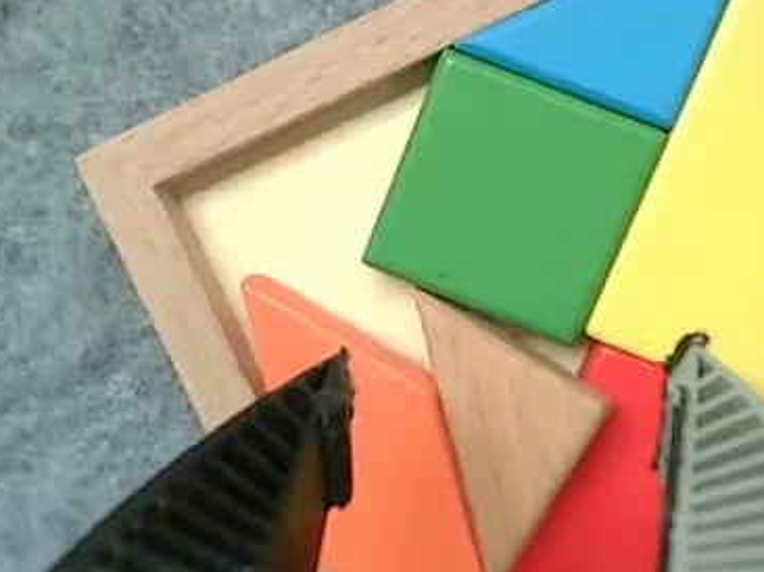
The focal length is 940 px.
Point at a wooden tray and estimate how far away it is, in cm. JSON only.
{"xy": [136, 191], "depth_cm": 14.8}
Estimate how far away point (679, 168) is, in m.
0.138
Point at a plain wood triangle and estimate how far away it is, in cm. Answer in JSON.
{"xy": [510, 412], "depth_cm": 14.5}
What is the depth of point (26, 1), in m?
0.154
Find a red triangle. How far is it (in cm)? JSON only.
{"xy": [616, 535], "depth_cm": 14.6}
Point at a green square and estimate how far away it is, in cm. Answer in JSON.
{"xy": [518, 191], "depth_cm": 14.0}
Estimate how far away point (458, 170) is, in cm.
14.1
